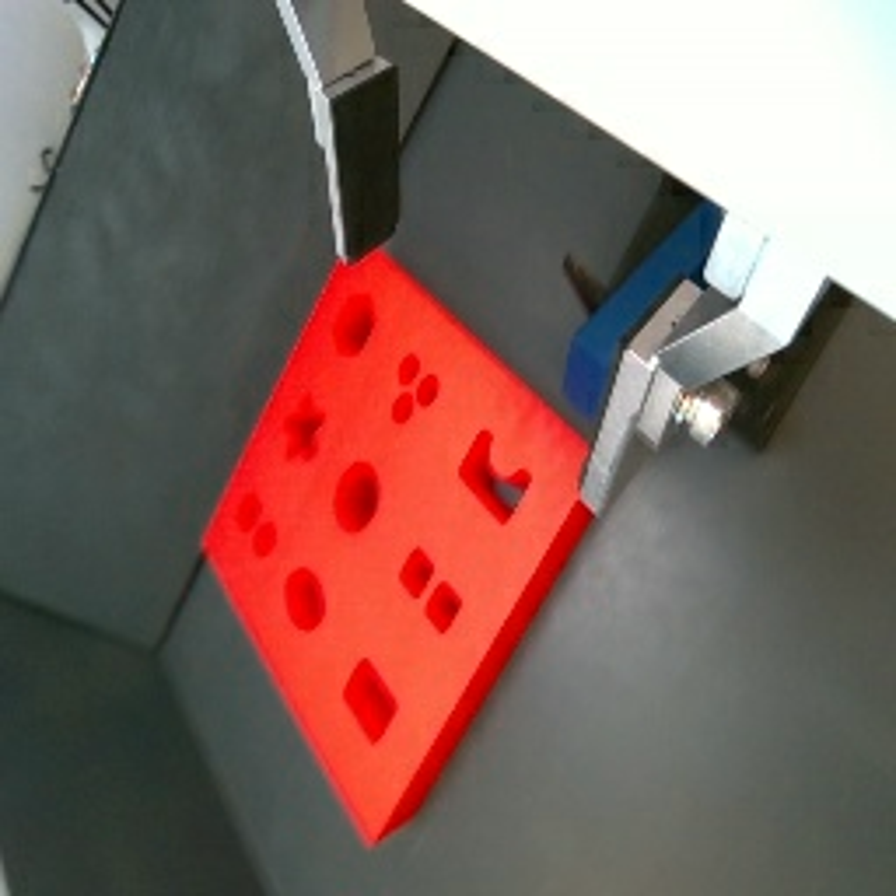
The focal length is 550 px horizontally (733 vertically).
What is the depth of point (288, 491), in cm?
41.2
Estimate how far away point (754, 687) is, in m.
0.298
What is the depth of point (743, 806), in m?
0.294
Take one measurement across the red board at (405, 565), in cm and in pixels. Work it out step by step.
Actual size ≈ 24.2 cm
Edge pixels: (239, 467), (519, 633)
Size in pixels = √((519 − 239)² + (633 − 467)²) = 326 px
